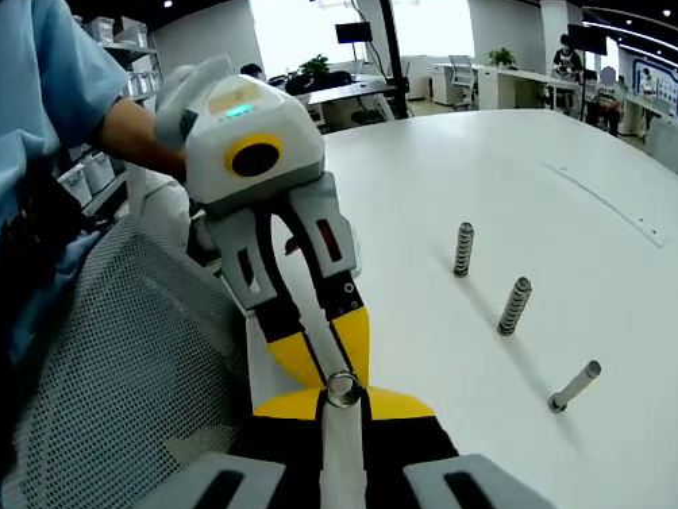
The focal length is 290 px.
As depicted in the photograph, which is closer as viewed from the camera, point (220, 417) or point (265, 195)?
point (265, 195)

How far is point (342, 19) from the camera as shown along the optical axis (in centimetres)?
328.1

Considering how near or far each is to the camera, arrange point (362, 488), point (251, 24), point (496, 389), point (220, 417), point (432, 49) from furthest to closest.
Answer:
point (432, 49) → point (251, 24) → point (220, 417) → point (496, 389) → point (362, 488)

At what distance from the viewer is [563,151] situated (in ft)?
1.604

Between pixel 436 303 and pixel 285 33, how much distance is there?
4639 millimetres

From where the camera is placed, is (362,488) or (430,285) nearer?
(362,488)

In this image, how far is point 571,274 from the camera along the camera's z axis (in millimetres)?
238

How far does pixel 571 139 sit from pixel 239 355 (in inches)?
36.31

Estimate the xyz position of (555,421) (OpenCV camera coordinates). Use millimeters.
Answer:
(161, 125, 138)

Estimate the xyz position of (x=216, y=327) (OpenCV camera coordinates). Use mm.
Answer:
(-130, 77, 276)

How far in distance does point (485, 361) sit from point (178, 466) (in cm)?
25.4

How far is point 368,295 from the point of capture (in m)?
0.277

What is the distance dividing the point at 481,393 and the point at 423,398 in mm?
46

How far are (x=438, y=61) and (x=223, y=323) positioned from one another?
5.228 metres

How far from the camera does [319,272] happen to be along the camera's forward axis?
16.0 cm

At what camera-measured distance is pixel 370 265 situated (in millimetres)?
310

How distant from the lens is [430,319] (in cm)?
24.1

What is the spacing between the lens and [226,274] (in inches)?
6.11

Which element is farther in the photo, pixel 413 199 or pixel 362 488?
pixel 413 199

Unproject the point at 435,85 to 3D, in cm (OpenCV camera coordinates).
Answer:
(156.5, -277.7, 389.0)

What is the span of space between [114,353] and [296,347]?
153 millimetres

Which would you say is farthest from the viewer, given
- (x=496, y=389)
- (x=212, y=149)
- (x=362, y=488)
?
(x=496, y=389)

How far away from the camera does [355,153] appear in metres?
0.599
